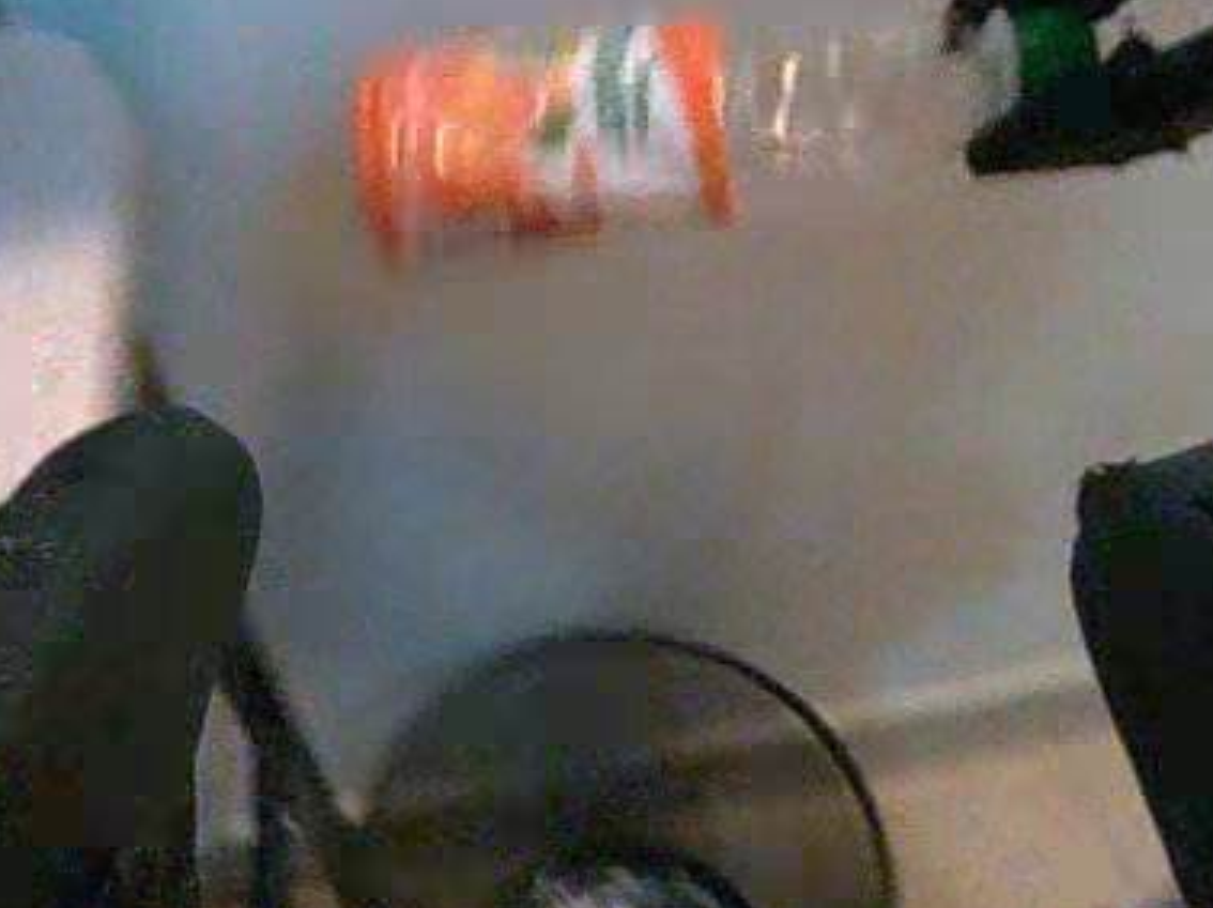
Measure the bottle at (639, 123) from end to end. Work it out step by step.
True size ≈ 17.0 cm
Edges: (356, 152), (1011, 87)
Size in pixels = √((1011 - 356)² + (152 - 87)²) = 658 px
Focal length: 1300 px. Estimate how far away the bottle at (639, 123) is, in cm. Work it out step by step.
Depth = focal length × true size / size in pixels = 1300 × 17.0 / 658 = 33.6 cm
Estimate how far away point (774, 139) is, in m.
0.336
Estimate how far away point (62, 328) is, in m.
0.250
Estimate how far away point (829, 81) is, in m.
0.331
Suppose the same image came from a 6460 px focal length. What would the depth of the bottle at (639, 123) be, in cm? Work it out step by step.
Depth = focal length × true size / size in pixels = 6460 × 17.0 / 658 = 166.9 cm
